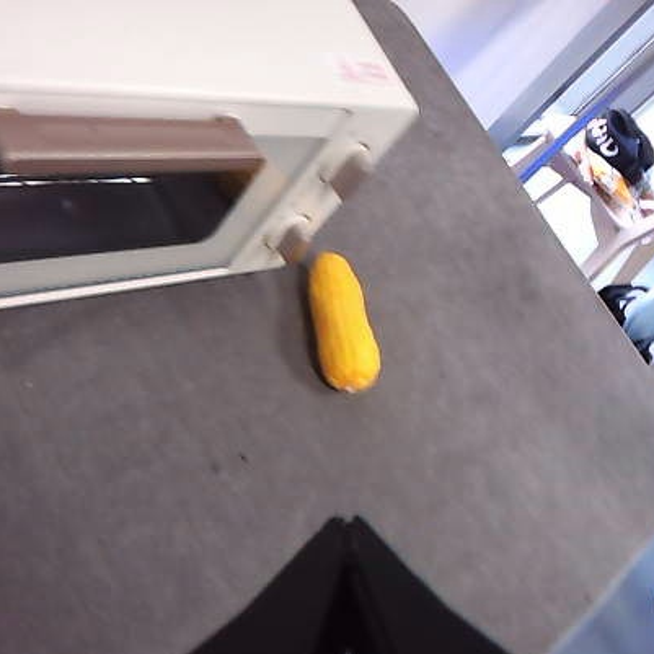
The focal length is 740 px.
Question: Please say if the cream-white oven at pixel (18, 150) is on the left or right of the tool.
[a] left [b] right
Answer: a

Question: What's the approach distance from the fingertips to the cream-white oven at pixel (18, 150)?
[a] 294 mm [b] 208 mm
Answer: b

